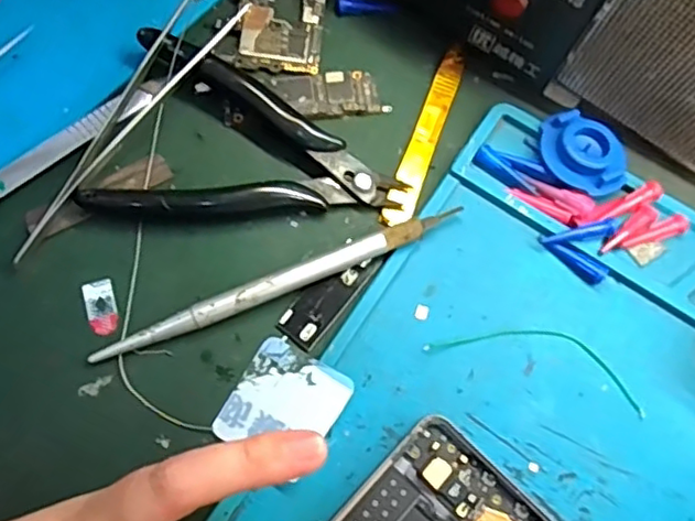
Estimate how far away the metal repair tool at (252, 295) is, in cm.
24.7
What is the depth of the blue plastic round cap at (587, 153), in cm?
26.3
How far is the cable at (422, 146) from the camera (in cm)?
27.4
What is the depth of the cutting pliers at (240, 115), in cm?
25.8
